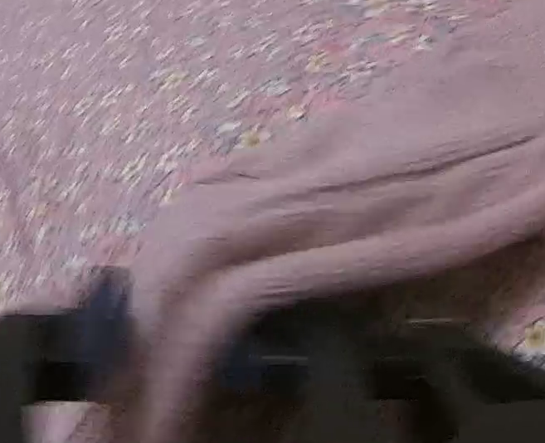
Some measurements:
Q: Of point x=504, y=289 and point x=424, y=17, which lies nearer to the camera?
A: point x=504, y=289
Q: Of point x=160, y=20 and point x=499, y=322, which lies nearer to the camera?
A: point x=499, y=322
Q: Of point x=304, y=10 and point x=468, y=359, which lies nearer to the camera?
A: point x=468, y=359
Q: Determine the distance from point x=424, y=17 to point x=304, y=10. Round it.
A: 6cm
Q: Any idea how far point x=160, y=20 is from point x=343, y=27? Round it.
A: 12cm
